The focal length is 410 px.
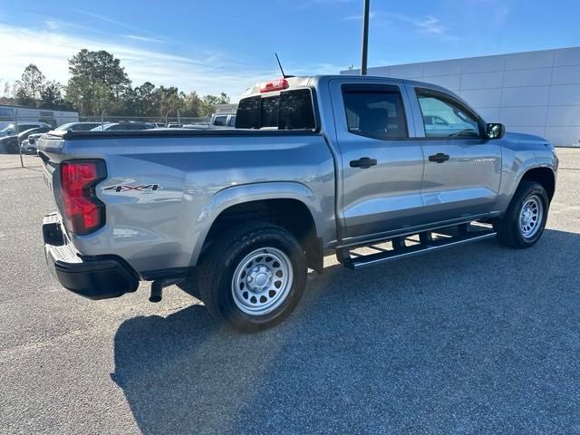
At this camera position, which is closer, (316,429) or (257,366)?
(316,429)

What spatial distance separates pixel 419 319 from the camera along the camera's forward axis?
3.54m

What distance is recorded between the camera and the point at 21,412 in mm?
2428

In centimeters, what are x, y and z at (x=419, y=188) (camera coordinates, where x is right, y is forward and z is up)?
(131, 415, 30)

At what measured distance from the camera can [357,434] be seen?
224 centimetres

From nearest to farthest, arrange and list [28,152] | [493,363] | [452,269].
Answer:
1. [493,363]
2. [452,269]
3. [28,152]

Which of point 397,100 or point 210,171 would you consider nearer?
point 210,171

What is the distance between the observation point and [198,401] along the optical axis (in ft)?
8.27

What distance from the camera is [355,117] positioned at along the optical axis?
3.76m

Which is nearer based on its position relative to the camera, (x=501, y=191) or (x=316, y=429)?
(x=316, y=429)

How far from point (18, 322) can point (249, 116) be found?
3.08 m

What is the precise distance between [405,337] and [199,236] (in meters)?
1.79

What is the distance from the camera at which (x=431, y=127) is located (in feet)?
14.1

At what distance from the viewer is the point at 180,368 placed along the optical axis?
113 inches

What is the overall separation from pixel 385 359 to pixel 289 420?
36.1 inches

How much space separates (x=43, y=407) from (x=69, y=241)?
1120 millimetres

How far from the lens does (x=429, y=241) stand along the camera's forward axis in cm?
446

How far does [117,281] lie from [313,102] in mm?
2172

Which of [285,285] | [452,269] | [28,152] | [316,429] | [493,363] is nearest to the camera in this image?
[316,429]

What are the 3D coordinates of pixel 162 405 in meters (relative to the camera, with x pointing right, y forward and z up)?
(-0.77, 2.49, -1.14)

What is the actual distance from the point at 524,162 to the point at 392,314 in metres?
2.92

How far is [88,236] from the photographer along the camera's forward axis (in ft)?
8.61

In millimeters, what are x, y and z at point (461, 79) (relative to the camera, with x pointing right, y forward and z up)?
(13920, 33219, 11202)
